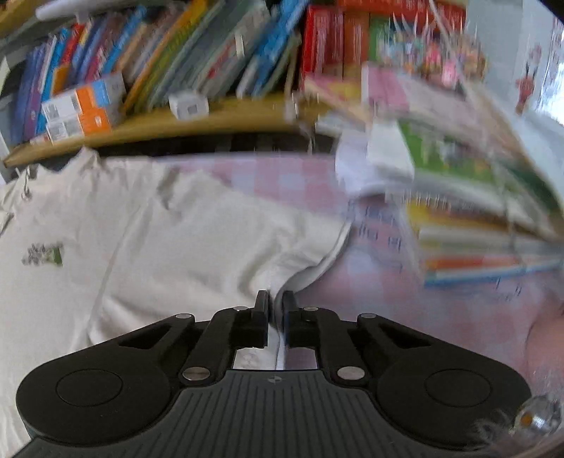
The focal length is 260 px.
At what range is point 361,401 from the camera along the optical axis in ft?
0.149

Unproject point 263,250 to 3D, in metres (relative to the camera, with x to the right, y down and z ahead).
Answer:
(-0.008, 0.012, 0.207)

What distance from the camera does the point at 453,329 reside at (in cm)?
15.2

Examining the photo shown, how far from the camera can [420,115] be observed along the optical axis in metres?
0.156

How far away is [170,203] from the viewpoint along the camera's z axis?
0.247 m

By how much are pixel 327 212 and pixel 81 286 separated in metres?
0.230

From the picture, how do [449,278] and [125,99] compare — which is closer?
[449,278]

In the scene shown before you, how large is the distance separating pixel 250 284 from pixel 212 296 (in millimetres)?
29

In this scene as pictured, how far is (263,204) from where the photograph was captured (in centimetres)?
24.3

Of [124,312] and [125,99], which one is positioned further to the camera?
[125,99]

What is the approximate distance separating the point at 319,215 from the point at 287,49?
0.233 m

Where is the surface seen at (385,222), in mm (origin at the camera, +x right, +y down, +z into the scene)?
(101, -11, 226)

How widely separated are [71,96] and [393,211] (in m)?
0.446

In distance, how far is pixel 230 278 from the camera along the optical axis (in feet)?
0.619

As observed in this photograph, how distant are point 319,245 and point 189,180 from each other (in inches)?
6.25

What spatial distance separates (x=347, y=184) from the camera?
19.9 centimetres

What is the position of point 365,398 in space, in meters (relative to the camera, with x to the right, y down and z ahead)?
(0.020, 0.035, 0.046)

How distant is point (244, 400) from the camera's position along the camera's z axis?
4.8 cm

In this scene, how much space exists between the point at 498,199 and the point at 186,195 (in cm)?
27.3

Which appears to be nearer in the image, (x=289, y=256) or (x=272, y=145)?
(x=289, y=256)

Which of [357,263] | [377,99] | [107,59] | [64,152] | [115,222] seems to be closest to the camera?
[377,99]

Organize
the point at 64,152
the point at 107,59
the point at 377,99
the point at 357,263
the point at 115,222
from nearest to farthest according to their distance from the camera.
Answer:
1. the point at 377,99
2. the point at 357,263
3. the point at 115,222
4. the point at 107,59
5. the point at 64,152

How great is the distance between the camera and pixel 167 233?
8.66 inches
